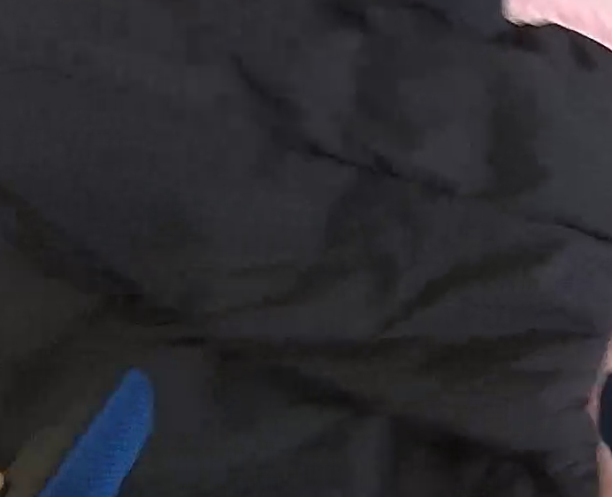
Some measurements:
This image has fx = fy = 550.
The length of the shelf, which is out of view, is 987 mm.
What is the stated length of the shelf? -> The stated length of the shelf is 987 mm.
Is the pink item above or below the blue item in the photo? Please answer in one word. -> Above
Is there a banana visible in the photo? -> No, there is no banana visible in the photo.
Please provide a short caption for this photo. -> Wrinkled dark fabric in close-up
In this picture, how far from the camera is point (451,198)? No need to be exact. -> ~9 in
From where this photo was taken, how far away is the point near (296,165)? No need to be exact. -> ~9 in
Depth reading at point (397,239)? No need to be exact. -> ~8 in
